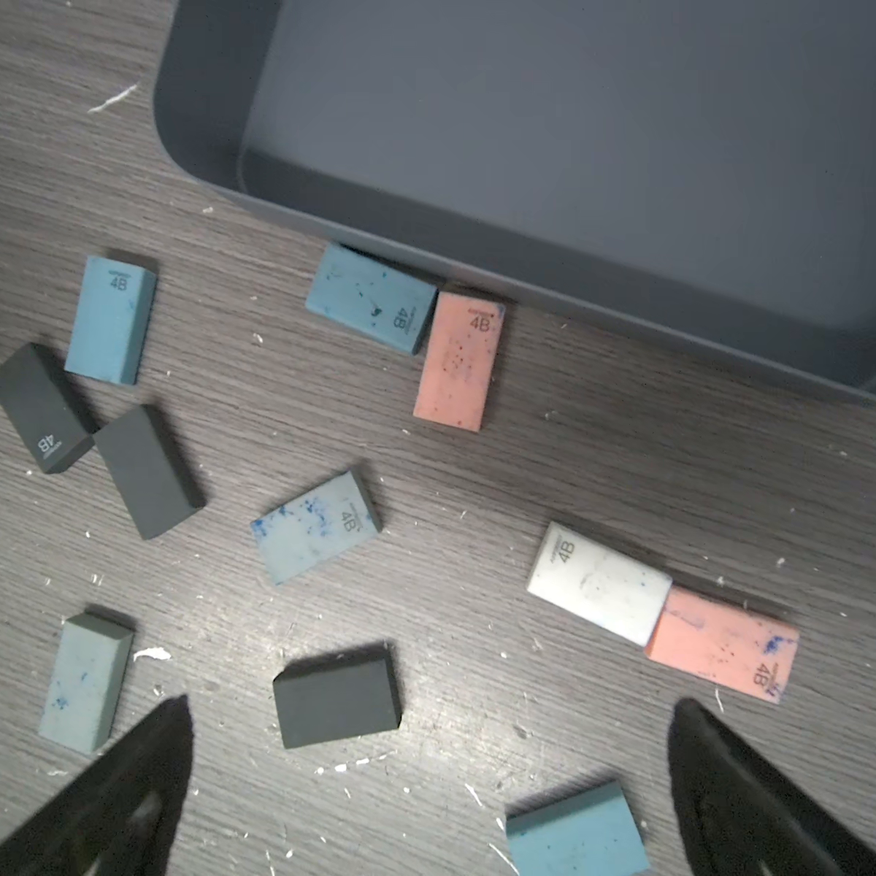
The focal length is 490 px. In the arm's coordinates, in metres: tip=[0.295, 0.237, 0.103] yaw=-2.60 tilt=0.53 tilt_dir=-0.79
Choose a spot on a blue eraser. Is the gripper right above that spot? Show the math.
Blue eraser: at (575, 833)
Where the gripper would land: (479, 597)
Offset right in the picture ≈ 0.034 m
Offset up in the picture ≈ -0.073 m
Picture right, in the arm's axes = (cos(yaw), sin(yaw)) = (cos(-2.60), sin(-2.60)) = (-0.857, -0.516)
Picture up, in the arm's axes = (-sin(yaw), cos(yaw)) = (0.516, -0.857)
Move = offset right × picture right + offset up × picture up = 0.034 × (-0.857, -0.516) + (-0.073) × (0.516, -0.857) = (-0.067, 0.045) m
Target = tip + move = (0.295, 0.237) + (-0.067, 0.045) = (0.228, 0.282) m
Length of the move = √((-0.067)² + 0.045²) = 0.081 m
Lined up (within 0.02 m)? 0.081 ≥ 0.02, so no
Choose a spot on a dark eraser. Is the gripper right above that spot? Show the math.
Dark eraser: at (334, 703)
Where the gripper would land: (479, 597)
Offset right in the picture ≈ -0.053 m
Offset up in the picture ≈ -0.036 m
Picture right, in the arm's axes = (cos(yaw), sin(yaw)) = (cos(-2.60), sin(-2.60)) = (-0.857, -0.516)
Picture up, in the arm's axes = (-sin(yaw), cos(yaw)) = (0.516, -0.857)
Move = offset right × picture right + offset up × picture up = -0.053 × (-0.857, -0.516) + (-0.036) × (0.516, -0.857) = (0.027, 0.058) m
Target = tip + move = (0.295, 0.237) + (0.027, 0.058) = (0.322, 0.295) m
Length of the move = √(0.027² + 0.058²) = 0.064 m
Lined up (within 0.02 m)? 0.064 ≥ 0.02, so no
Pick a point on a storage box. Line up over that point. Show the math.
Storage box: at (598, 150)
Where the gripper would land: (479, 597)
Offset right in the picture ≈ 0.043 m
Offset up in the picture ≈ 0.154 m
Picture right, in the arm's axes = (cos(yaw), sin(yaw)) = (cos(-2.60), sin(-2.60)) = (-0.857, -0.516)
Picture up, in the arm's axes = (-sin(yaw), cos(yaw)) = (0.516, -0.857)
Move = offset right × picture right + offset up × picture up = 0.043 × (-0.857, -0.516) + 0.154 × (0.516, -0.857) = (0.043, -0.154) m
Target = tip + move = (0.295, 0.237) + (0.043, -0.154) = (0.338, 0.083) m
Length of the move = √(0.043² + (-0.154)²) = 0.160 m
Already lined up (within 0.02 m)? 0.160 ≥ 0.02, so no
